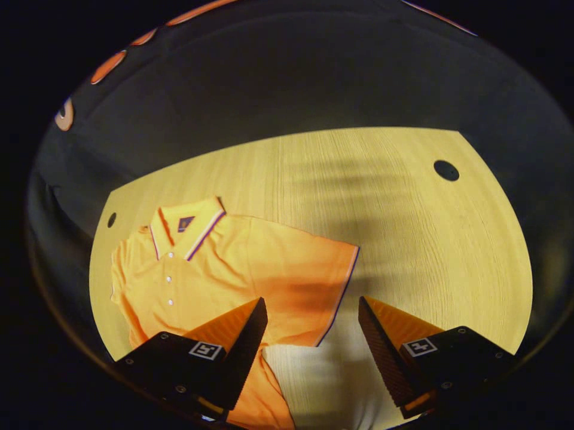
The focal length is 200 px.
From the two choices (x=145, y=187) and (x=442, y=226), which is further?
(x=145, y=187)

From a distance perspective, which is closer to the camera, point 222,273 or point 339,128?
point 222,273

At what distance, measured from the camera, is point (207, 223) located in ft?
0.884

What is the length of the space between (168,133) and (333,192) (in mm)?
326

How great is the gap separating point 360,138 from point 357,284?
0.866ft

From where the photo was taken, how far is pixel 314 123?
305 mm

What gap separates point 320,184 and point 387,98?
0.201 meters

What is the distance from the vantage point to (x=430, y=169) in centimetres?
22.6

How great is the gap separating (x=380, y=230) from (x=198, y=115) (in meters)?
0.341

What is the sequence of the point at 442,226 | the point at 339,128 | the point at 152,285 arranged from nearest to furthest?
1. the point at 442,226
2. the point at 152,285
3. the point at 339,128

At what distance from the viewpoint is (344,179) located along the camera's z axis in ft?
0.845

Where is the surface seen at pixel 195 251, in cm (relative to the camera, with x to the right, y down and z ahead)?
(-13.4, 5.8, 25.4)

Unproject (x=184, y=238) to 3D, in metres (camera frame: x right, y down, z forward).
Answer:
(-0.159, 0.039, 0.264)

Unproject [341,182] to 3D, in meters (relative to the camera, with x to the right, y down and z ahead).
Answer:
(0.075, -0.052, 0.256)

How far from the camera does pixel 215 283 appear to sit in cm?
22.4

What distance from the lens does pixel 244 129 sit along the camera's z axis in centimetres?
31.4

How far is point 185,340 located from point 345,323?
16.2 cm

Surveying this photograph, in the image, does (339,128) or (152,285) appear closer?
(152,285)

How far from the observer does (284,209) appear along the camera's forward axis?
259 millimetres

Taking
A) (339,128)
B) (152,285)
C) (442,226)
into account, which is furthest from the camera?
(339,128)

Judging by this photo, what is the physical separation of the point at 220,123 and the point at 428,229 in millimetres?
370

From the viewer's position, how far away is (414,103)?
0.700 feet

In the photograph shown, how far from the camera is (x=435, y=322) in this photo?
0.129 m
